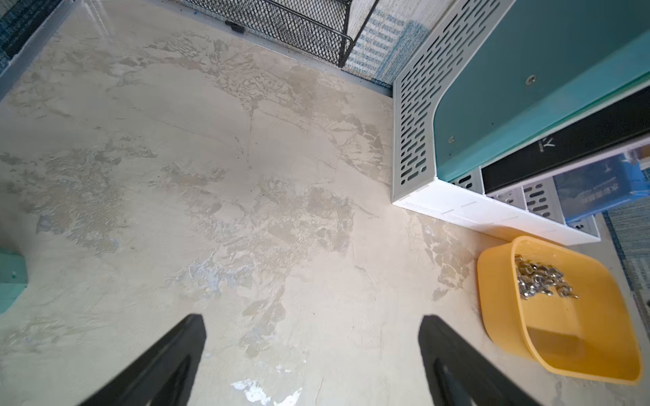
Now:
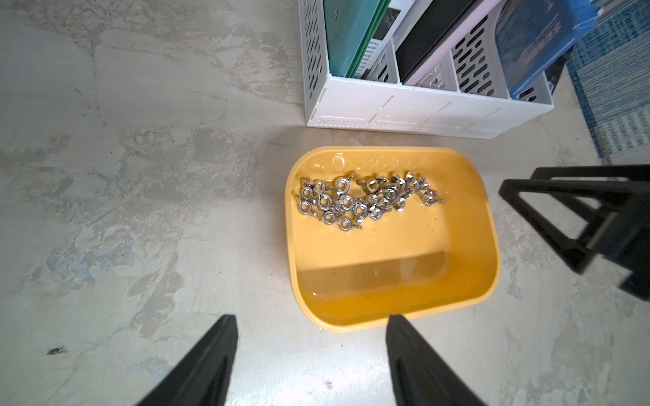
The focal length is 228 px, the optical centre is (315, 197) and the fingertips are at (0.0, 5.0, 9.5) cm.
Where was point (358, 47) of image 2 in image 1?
[471, 168]
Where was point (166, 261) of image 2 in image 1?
[275, 292]
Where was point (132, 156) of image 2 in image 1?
[264, 197]
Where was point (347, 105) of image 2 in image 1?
[435, 199]
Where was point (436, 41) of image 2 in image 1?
[523, 177]
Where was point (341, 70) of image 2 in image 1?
[446, 176]
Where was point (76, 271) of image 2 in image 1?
[209, 282]
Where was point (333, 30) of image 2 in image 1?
[447, 149]
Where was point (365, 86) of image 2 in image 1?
[458, 190]
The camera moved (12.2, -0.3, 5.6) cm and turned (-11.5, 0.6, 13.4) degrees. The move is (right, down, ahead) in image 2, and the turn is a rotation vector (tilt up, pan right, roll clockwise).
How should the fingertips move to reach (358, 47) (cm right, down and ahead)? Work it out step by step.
Same point in image 1: (471, 168)
Lens distortion: small
With the camera's turn undone = (471, 168) rotated by (11.5, -0.6, -13.4) degrees = (460, 82)
Shift in x = 460 − 358 = 102 px
Pixels from centre = 460 − 315 = 145 px
Depth = (focal length × move right − pixels from centre × move ahead) ÷ shift = (228 × 12.2 − 145 × 5.6) ÷ 102 = (2781.6 − 812) ÷ 102 = 1969.6 ÷ 102 = 19.3 cm
Right of the camera ≈ 3.7 cm
Down from the camera ≈ -11.9 cm
From the fingertips = (right, down, depth) − fingertips = (3.7, -11.9, 19.3) − (0.0, 5.0, 9.5) = (3.7, -16.9, 9.8) cm
Would the fingertips close on that exact spot? no
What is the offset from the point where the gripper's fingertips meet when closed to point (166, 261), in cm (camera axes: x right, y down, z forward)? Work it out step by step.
Same point in image 1: (275, 292)
Lens distortion: small
With the camera's turn undone = (275, 292) rotated by (11.5, -0.6, -13.4) degrees = (292, 249)
Shift in x = 292 − 166 = 126 px
Pixels from centre = 292 − 315 = -23 px
Depth = (focal length × move right − pixels from centre × move ahead) ÷ shift = (228 × 12.2 − (-23) × 5.6) ÷ 126 = (2781.6 − (-128.8)) ÷ 126 = 2910.4 ÷ 126 = 23.1 cm
Right of the camera ≈ -15.0 cm
Down from the camera ≈ 6.1 cm
From the fingertips = (right, down, depth) − fingertips = (-15.0, 6.1, 23.1) − (0.0, 5.0, 9.5) = (-15.0, 1.1, 13.6) cm
Would the fingertips close on that exact spot? no
